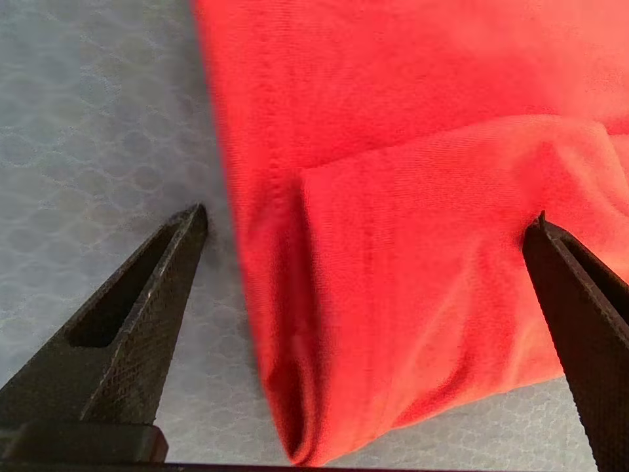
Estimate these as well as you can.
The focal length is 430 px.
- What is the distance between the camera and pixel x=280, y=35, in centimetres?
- About 10.6 centimetres.
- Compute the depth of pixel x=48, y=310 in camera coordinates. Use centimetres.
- About 11.4 centimetres.
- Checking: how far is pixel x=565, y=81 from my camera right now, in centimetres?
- About 12.6 centimetres.
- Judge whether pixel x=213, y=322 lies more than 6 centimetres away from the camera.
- Yes.
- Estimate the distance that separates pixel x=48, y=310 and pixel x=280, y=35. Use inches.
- About 3.7 inches.
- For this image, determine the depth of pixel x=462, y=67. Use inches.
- About 4.6 inches.
